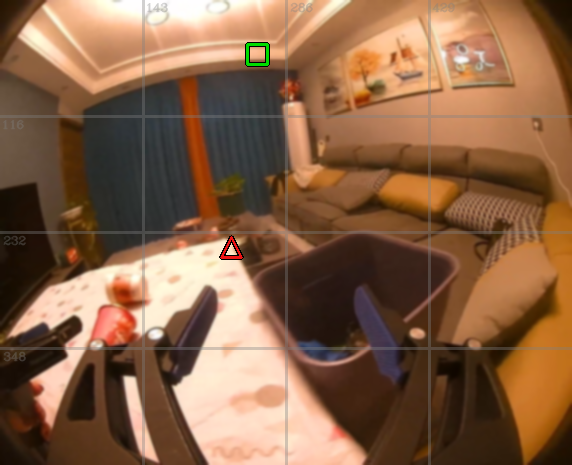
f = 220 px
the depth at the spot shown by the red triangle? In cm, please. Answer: About 58.2 cm
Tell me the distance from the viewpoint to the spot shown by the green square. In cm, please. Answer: About 238.7 cm
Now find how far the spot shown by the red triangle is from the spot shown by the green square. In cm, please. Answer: About 318.9 cm
